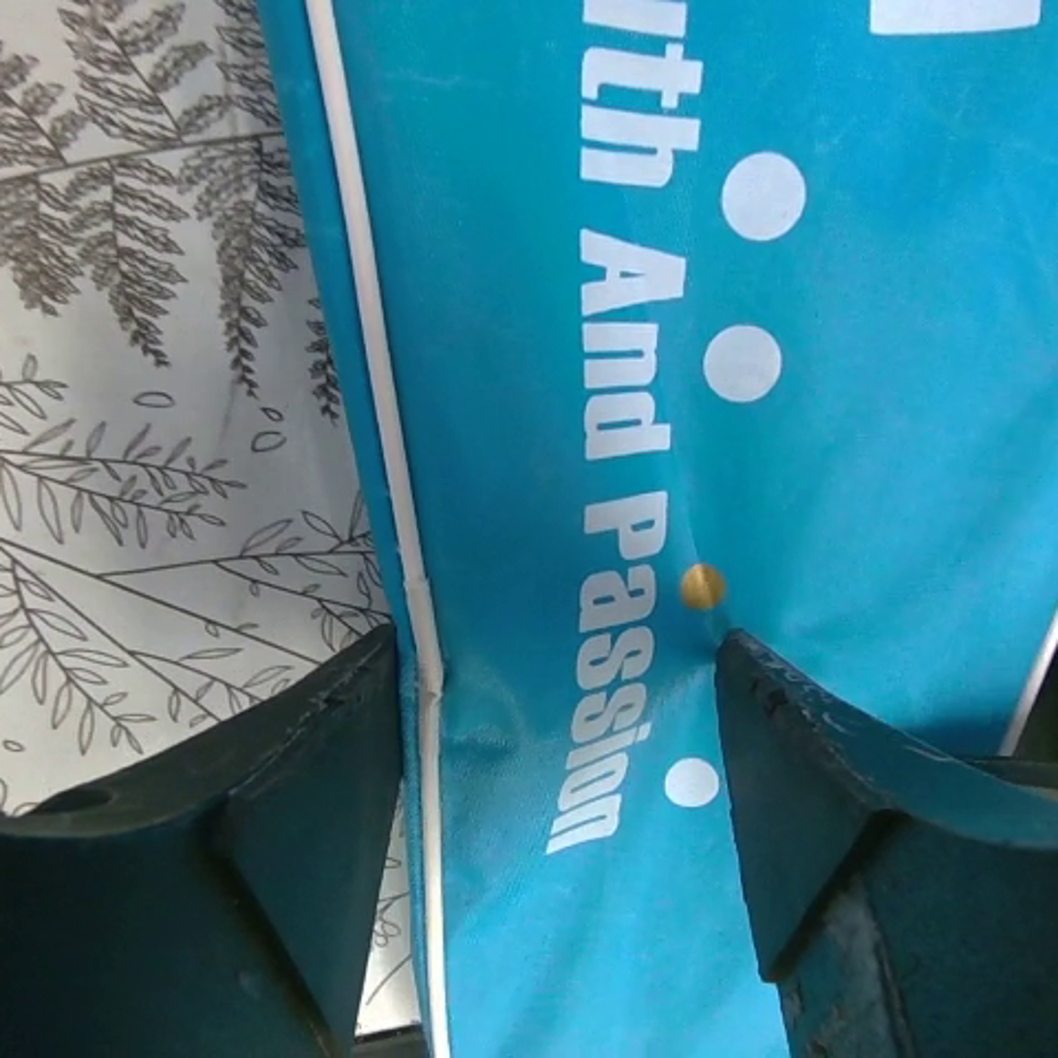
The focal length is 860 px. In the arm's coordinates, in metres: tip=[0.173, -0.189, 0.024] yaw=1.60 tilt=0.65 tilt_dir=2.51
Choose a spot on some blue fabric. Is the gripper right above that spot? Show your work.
Blue fabric: pixel (569, 664)
Where the gripper would land: (560, 648)
Gap right in the image: about -0.002 m
Gap up in the image: about 0.001 m
Image right, in the arm's axes = (cos(yaw), sin(yaw)) = (cos(1.60), sin(1.60)) = (-0.029, 1.000)
Image up, in the arm's axes = (-sin(yaw), cos(yaw)) = (-1.000, -0.029)
Move = gap right * image right + gap up * image up = -0.002 * (-0.029, 1.000) + 0.001 * (-1.000, -0.029) = (-0.001, -0.002) m
Goal = tip + move = (0.173, -0.189) + (-0.001, -0.002) = (0.172, -0.191) m
Distance to move = sqrt((-0.001)^2 + (-0.002)^2) = 0.002 m
Lined up (within 0.02 m)? 0.002 < 0.02, so yes
